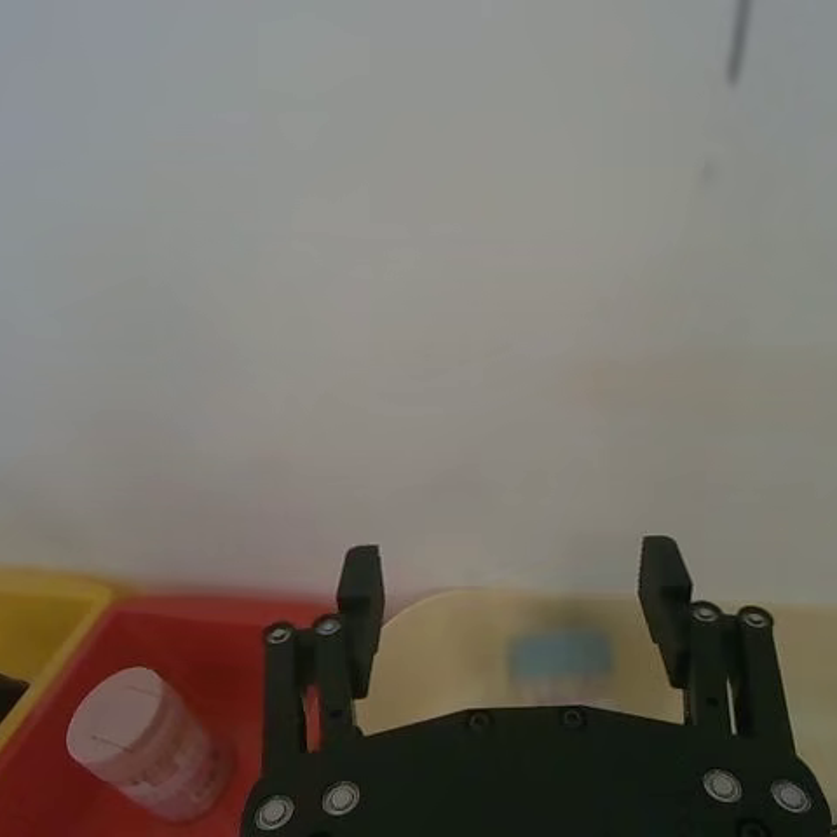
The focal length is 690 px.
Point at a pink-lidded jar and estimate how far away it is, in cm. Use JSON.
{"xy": [135, 733], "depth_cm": 33.0}
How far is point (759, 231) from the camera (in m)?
0.20
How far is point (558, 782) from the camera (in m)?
0.10
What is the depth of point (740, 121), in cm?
18.7
